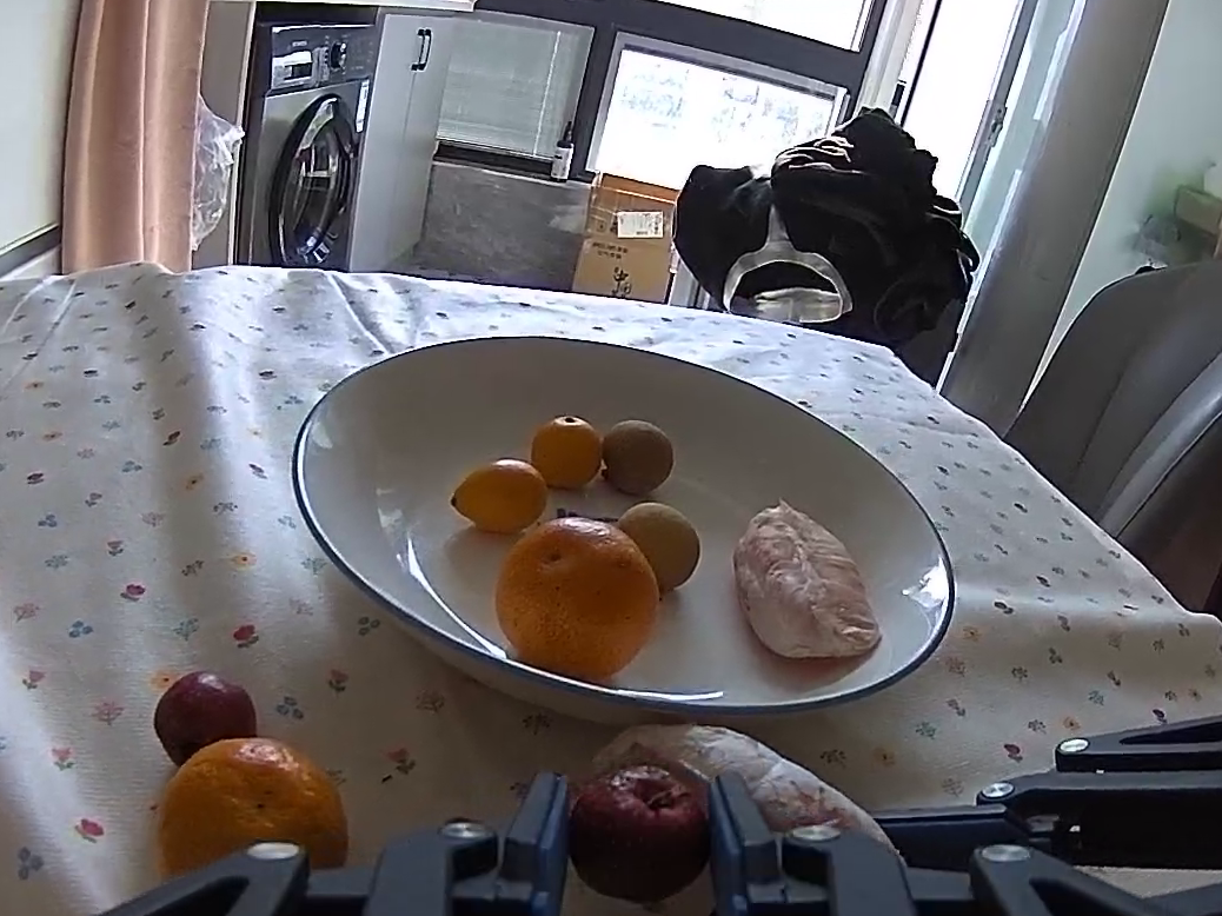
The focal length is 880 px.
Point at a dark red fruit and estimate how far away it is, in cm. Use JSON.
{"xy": [636, 829], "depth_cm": 13.0}
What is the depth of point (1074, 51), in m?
1.002
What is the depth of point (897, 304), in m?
1.148
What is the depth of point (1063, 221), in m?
1.132
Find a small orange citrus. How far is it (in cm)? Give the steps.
Pixel: (564, 451)
Opposite edges: (566, 416), (566, 488)
Apparent size = 488 - 416 = 72 px
Physical size ≈ 2.6 cm
Distance = focal length · physical size / apparent size = 880 · 2.6 / 72 = 31.8 cm
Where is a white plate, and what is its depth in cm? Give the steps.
Pixel: (380, 457)
Opposite edges: (297, 443), (944, 627)
Apparent size = √((944 - 297)² + (627 - 443)²) = 673 px
Physical size ≈ 19.5 cm
Distance = focal length · physical size / apparent size = 880 · 19.5 / 673 = 25.5 cm
